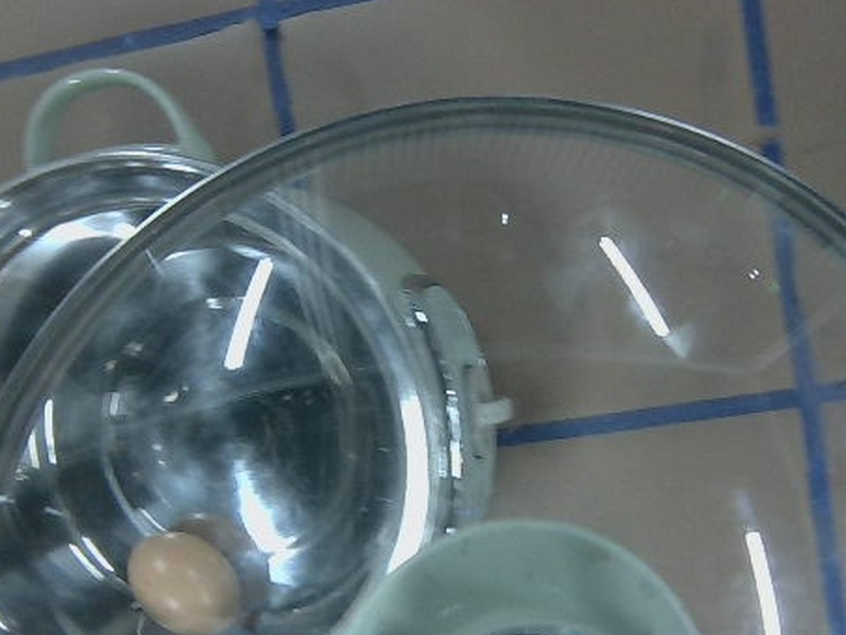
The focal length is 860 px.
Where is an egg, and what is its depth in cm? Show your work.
Location: (185, 585)
Endpoints: (140, 606), (228, 562)
Apparent size = √((228 − 140)² + (606 − 562)²) = 98 px
Real size ≈ 4.1 cm
Depth = focal length × real size ÷ apparent size = 860 × 4.1 ÷ 98 = 36.0 cm
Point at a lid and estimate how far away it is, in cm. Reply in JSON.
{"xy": [749, 404], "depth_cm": 43.4}
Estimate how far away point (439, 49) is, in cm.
43.9
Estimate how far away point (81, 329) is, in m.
0.206
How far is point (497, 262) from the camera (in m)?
0.443
